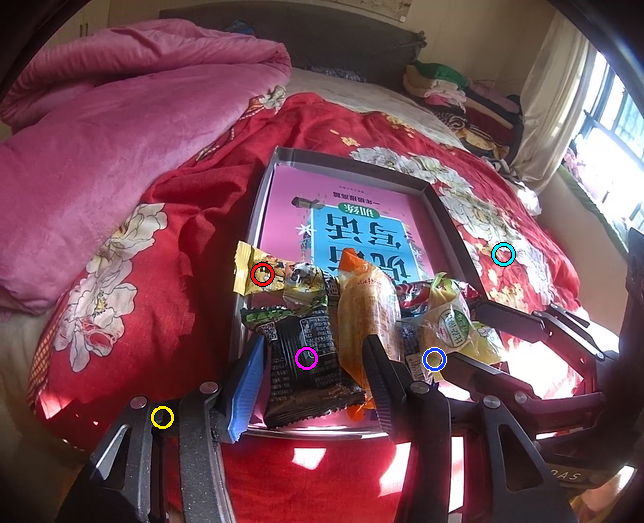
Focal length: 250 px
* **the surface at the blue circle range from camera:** 139mm.
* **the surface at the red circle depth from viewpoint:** 164mm.
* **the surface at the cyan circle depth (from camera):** 297mm.
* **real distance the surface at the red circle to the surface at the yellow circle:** 115mm.
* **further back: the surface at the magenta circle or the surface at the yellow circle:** The surface at the magenta circle.
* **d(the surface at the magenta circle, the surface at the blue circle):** 85mm.
